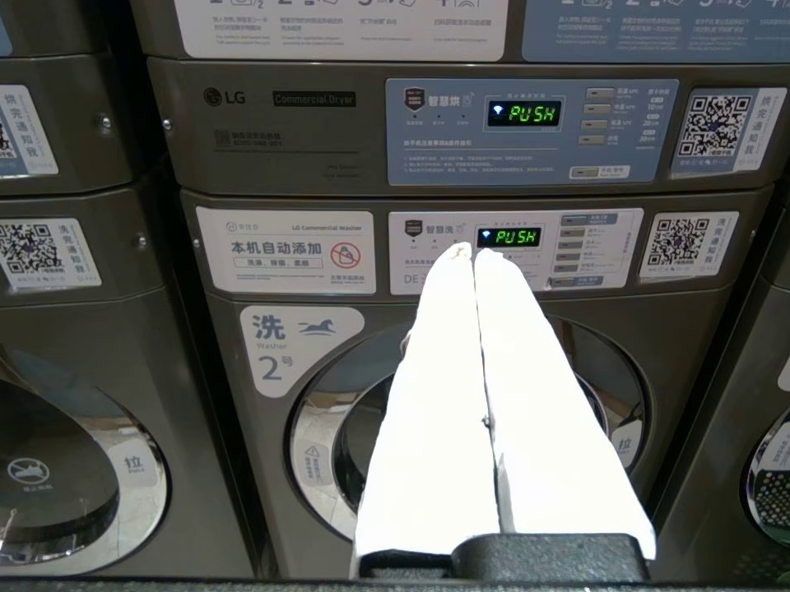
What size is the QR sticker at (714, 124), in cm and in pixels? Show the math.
Physical size ≈ 6.2 cm
Edges: (713, 156), (715, 95)
Size in the image = sqrt((715 - 713)^2 + (156 - 95)^2) = 61 px
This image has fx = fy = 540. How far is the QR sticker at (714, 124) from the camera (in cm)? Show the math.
Depth = focal length * physical size / size in the image = 540 * 6.2 / 61 = 54.9 cm
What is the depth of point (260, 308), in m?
0.641
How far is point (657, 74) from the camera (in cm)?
50.9
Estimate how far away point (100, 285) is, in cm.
62.2
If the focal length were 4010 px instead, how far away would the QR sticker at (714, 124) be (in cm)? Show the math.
Depth = focal length * physical size / size in the image = 4010 * 6.2 / 61 = 407.6 cm
